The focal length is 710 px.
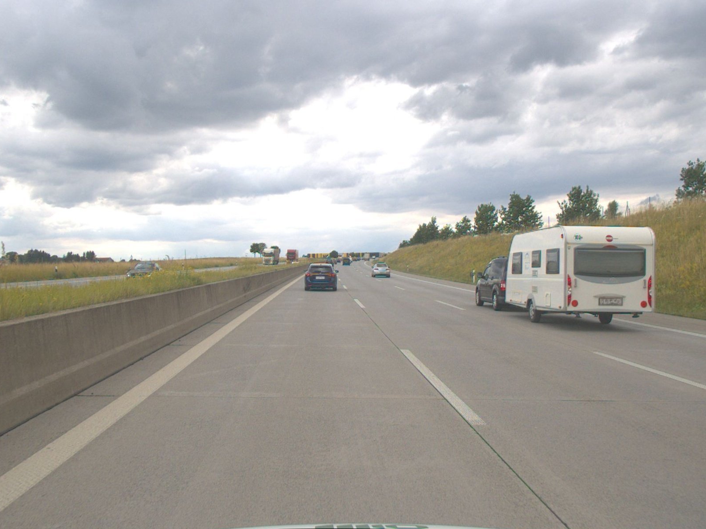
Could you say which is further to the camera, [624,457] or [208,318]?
[208,318]

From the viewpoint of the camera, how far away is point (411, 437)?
636 centimetres

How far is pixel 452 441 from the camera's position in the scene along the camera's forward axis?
246 inches

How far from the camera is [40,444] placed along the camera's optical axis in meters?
5.90

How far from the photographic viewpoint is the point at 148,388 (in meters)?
8.62

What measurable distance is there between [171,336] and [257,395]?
18.7 ft

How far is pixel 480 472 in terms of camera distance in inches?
210

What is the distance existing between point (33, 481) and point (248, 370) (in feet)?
17.0

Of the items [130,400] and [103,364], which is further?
[103,364]

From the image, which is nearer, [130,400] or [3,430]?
[3,430]

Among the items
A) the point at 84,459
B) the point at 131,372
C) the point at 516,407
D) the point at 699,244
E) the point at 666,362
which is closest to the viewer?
the point at 84,459

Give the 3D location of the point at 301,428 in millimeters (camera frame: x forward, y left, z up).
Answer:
(6692, 482, -1468)

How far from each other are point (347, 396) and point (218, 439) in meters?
2.41

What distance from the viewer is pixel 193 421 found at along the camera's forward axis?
6.91 m

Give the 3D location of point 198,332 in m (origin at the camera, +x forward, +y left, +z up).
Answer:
(15.48, 3.37, -1.42)

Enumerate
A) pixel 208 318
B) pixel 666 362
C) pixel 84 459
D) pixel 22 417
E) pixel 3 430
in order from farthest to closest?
pixel 208 318, pixel 666 362, pixel 22 417, pixel 3 430, pixel 84 459

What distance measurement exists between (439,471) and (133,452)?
243 cm

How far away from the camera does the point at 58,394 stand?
24.9ft

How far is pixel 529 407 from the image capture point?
25.6 feet

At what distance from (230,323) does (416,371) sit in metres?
8.28

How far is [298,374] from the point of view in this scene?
32.4 ft

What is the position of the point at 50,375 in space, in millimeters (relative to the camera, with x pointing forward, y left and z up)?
(7531, 3225, -1130)

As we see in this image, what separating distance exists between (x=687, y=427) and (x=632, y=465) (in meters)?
1.63
